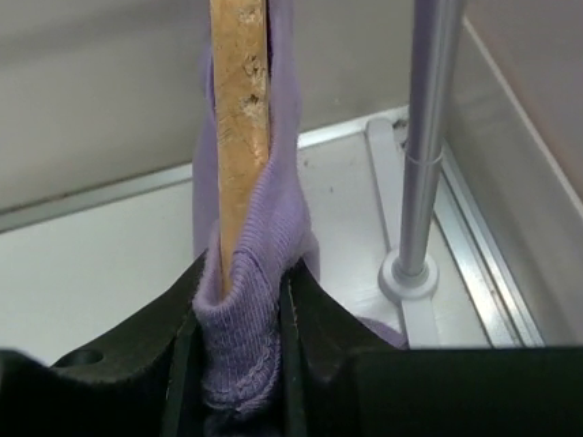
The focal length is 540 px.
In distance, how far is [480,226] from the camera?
0.597 m

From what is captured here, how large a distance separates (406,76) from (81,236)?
42.2 cm

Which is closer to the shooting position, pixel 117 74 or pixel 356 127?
pixel 117 74

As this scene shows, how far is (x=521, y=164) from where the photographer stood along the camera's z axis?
497mm

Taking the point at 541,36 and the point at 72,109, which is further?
the point at 72,109

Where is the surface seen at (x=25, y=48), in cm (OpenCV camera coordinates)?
(-24.0, -15.3, 46.5)

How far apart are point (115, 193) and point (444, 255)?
1.256ft

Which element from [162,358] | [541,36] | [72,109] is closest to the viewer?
[162,358]

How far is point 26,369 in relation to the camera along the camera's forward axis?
35 mm

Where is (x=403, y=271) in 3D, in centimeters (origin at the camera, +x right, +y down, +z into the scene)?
(10.6, 5.0, 52.0)

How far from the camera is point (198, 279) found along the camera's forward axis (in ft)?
0.371

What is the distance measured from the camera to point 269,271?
0.342 feet

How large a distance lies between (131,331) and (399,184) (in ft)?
1.732

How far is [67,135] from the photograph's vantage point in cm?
57.7

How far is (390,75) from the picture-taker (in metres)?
0.621

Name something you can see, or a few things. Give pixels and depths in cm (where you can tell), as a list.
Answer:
- purple fabric (248, 317): 9.8 cm
- hanger (237, 59)

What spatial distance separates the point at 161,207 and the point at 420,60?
1.419 ft

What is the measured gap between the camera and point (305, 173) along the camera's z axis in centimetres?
62.9
